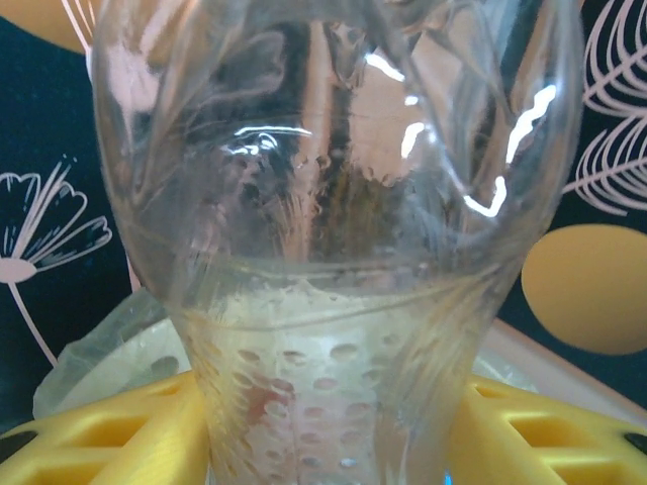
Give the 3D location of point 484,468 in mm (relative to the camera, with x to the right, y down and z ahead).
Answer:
(28, 38, 67)

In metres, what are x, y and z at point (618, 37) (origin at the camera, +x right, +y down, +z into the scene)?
(0.327, -0.228, 0.436)

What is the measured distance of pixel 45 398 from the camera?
0.598ft

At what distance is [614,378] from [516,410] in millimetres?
589

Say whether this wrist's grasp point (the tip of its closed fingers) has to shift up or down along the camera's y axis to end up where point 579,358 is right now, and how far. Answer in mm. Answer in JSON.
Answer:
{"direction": "down", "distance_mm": 122}

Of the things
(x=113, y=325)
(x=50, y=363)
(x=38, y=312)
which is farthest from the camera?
(x=50, y=363)

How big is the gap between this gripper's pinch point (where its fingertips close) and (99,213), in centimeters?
28.7

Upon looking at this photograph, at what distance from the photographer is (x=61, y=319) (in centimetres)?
33.2

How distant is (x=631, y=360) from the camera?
1.650 feet

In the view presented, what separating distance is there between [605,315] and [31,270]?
62.7 centimetres

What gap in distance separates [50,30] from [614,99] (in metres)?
0.543

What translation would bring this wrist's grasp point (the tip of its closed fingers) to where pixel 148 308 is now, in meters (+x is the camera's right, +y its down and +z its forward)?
(-0.106, 0.004, 0.147)

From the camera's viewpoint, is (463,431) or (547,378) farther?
(547,378)

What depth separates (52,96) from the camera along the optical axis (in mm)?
255

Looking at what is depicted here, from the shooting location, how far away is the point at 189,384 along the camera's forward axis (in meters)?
0.082

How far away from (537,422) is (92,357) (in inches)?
8.23

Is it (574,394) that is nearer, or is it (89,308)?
(89,308)

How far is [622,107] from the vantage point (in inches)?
17.67

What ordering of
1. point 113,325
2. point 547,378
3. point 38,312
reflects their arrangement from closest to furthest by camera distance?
point 113,325
point 38,312
point 547,378

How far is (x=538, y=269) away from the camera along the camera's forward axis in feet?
1.837

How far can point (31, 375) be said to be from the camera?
1.110 ft

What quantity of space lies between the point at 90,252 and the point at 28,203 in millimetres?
61

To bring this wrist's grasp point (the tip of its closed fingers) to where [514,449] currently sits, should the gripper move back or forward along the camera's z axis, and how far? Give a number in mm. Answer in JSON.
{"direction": "back", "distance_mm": 34}

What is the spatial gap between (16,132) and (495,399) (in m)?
0.305

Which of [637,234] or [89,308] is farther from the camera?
[637,234]

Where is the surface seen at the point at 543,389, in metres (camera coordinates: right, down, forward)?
(0.332, 0.216, 0.592)

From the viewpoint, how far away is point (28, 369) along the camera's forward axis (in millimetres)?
334
